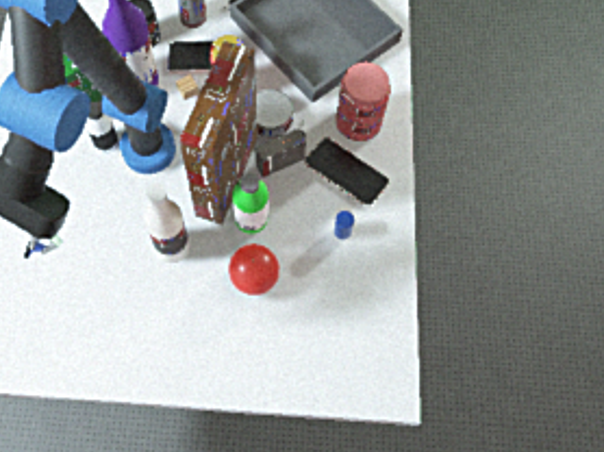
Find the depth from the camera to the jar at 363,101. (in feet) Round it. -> About 4 feet from the camera.
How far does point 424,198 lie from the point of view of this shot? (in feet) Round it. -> Estimated at 7 feet.
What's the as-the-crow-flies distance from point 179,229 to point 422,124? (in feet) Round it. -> approx 4 feet
